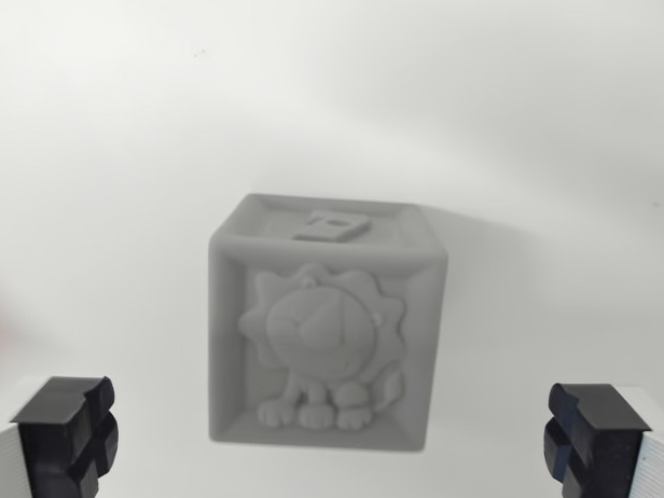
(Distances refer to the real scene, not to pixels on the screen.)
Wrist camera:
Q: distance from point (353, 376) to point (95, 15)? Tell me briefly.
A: That's roughly 4.9 inches.
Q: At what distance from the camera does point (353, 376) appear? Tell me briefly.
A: Its depth is about 5.3 inches.
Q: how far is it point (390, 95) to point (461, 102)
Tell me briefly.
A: Just about 0.8 inches.
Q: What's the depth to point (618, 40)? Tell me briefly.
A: 6.2 inches, roughly.
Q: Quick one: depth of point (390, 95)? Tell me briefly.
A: Approximately 6.4 inches.
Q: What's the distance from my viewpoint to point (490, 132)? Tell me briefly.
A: Its depth is about 6.5 inches.
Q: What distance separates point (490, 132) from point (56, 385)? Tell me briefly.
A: About 5.2 inches.
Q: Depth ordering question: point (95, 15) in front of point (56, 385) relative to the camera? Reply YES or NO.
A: NO.
